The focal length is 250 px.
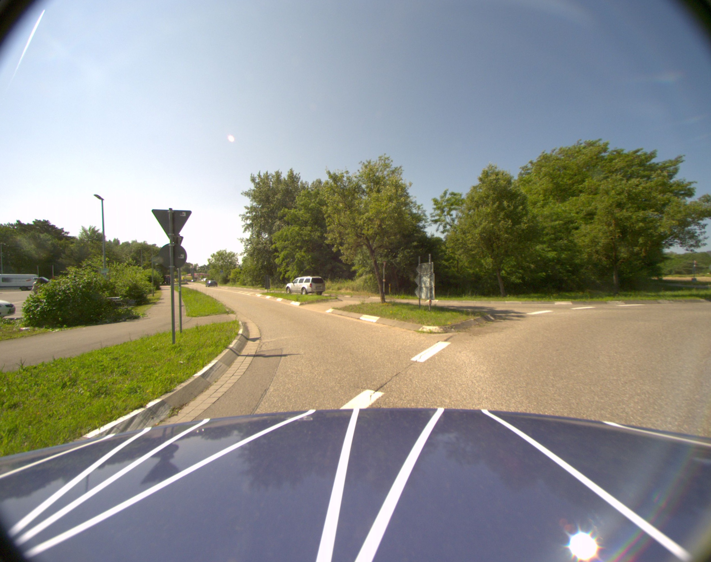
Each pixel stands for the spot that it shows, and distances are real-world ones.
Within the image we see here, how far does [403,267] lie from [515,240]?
826 centimetres

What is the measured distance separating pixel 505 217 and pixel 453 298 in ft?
22.7

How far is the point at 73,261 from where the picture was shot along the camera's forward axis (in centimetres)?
6362

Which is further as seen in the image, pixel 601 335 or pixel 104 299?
pixel 104 299

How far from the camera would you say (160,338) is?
7.20 m

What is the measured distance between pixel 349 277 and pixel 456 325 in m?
27.0

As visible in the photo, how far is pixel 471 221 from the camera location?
1534cm

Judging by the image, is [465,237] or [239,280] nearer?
[465,237]

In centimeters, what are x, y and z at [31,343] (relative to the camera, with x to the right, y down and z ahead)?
(-1020, 188, 782)

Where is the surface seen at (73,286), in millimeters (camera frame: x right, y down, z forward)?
(-12310, 139, 10842)

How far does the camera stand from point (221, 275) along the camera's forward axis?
220 ft

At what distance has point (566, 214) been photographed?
18169mm

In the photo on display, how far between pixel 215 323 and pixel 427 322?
340 inches

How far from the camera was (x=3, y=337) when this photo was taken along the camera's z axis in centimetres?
880

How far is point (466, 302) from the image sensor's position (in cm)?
1551

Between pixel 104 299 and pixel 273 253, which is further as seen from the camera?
pixel 273 253

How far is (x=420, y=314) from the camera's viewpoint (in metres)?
9.37

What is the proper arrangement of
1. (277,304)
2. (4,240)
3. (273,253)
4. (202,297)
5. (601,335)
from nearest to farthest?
(601,335), (277,304), (202,297), (273,253), (4,240)

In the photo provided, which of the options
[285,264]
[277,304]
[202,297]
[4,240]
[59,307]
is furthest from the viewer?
[4,240]

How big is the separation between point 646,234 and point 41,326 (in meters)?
28.5

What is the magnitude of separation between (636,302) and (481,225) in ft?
28.3

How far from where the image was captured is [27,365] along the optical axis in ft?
18.8

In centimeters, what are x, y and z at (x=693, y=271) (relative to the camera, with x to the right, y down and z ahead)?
(5068, -188, 3758)
